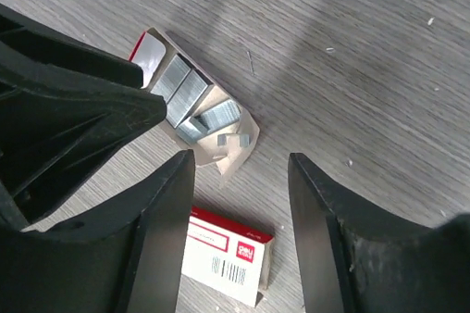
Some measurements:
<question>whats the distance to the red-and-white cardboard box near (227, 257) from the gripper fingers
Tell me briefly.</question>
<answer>The separation between the fingertips and the red-and-white cardboard box near (227, 257) measures 7.3 cm.</answer>
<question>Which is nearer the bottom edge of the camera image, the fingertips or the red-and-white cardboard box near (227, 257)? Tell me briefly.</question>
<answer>The red-and-white cardboard box near (227, 257) is nearer the bottom of the camera image than the fingertips.</answer>
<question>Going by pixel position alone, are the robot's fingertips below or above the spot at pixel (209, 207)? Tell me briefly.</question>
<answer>In the image, the robot's fingertips are above the spot at pixel (209, 207).</answer>
